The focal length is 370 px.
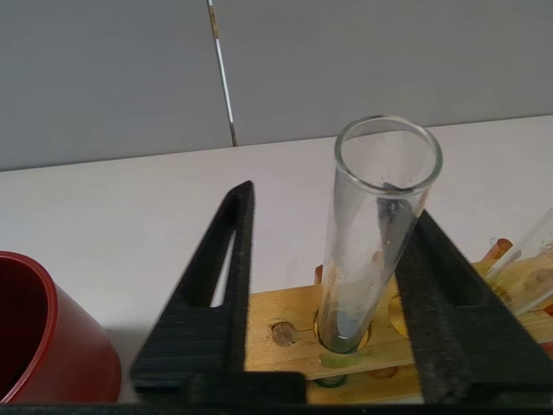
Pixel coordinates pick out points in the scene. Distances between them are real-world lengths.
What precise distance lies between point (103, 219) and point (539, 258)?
0.962 feet

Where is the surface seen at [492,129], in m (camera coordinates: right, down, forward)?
(0.210, -0.076, 0.354)

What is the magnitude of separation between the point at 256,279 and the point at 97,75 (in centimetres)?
19.0

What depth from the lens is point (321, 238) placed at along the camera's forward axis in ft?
0.929

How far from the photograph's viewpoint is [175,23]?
0.820 ft

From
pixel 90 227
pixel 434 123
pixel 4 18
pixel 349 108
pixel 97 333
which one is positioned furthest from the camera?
pixel 434 123

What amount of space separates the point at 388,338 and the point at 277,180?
19.9 centimetres

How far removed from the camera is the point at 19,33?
24.4 cm

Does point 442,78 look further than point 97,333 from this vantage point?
Yes

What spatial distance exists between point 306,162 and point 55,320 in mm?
235

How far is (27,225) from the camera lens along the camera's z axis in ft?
0.996

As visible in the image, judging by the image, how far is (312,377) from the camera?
0.458 ft

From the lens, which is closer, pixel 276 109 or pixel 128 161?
pixel 276 109

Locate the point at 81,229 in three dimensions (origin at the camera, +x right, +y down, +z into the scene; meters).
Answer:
(-0.155, 0.018, 0.299)

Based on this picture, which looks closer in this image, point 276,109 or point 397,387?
point 397,387

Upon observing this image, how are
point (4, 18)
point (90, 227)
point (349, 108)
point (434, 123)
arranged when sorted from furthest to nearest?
1. point (434, 123)
2. point (349, 108)
3. point (90, 227)
4. point (4, 18)

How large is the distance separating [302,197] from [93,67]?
0.184m

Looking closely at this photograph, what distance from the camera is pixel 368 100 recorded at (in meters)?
0.322

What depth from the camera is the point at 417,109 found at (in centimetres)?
33.7

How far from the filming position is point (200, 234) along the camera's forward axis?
291 mm

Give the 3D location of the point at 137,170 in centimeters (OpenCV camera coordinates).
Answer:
(-12.4, -3.4, 33.7)

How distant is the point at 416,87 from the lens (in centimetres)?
31.7

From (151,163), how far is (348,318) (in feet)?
0.894
